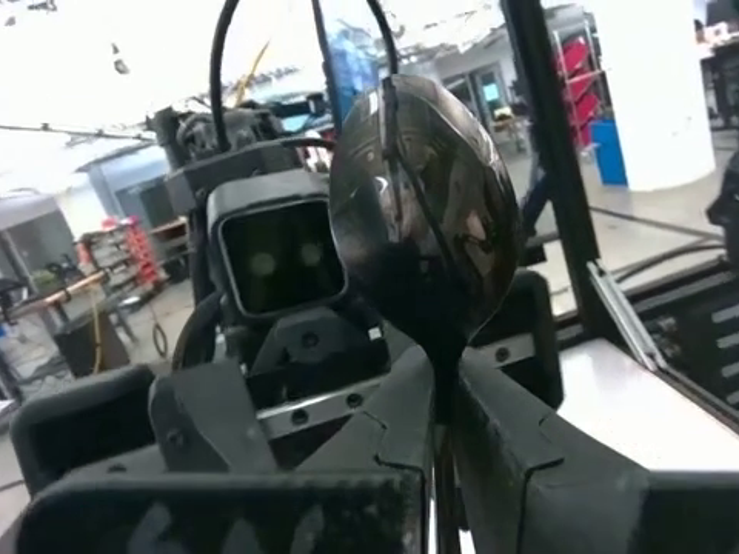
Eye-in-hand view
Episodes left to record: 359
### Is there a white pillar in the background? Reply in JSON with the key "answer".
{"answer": "yes"}

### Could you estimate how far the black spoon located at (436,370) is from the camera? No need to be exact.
Its depth is about 93mm.

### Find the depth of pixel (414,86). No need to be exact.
Close to 94mm.

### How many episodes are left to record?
359 episodes

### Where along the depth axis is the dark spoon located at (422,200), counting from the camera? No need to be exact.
Somewhere near 91mm.

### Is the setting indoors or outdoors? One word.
Indoors

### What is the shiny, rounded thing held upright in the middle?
It looks like the bowl of a dark, shiny spoon.

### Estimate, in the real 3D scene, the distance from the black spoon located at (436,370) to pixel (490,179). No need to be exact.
Close to 37mm.

